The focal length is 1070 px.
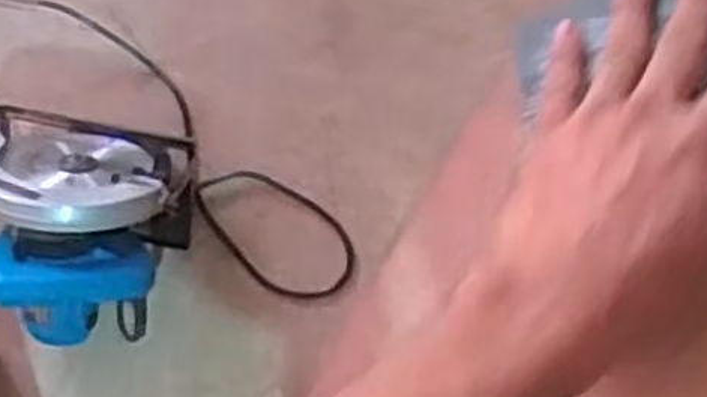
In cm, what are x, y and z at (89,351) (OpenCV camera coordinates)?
(-29.3, 16.8, 121.6)

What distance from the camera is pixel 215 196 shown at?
3.909 ft

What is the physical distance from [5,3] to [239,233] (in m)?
0.373

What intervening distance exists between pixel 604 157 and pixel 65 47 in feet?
3.036

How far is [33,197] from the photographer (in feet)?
3.462

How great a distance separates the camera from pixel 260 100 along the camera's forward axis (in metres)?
1.195

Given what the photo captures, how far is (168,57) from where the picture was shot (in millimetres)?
1201

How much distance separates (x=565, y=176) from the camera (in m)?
0.408

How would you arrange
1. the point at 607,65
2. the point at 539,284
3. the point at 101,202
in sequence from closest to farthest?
1. the point at 539,284
2. the point at 607,65
3. the point at 101,202

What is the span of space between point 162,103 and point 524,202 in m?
0.827

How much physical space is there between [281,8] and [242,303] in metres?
0.328

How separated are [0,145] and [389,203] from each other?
16.23 inches

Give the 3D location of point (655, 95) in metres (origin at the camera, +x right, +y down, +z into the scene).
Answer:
(0.118, -0.040, 0.411)

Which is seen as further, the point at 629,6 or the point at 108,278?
the point at 108,278

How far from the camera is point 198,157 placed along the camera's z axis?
46.78 inches

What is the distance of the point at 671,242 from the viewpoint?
377 mm

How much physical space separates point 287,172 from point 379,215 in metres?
0.112

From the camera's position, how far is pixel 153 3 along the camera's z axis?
120.1 centimetres

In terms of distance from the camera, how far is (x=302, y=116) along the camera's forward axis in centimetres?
118.8

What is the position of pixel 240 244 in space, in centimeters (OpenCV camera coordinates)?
(-12.3, 5.0, 118.4)

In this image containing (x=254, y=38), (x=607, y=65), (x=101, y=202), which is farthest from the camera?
(x=254, y=38)

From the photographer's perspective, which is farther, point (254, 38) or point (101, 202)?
point (254, 38)

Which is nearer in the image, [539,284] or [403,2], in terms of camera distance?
[539,284]
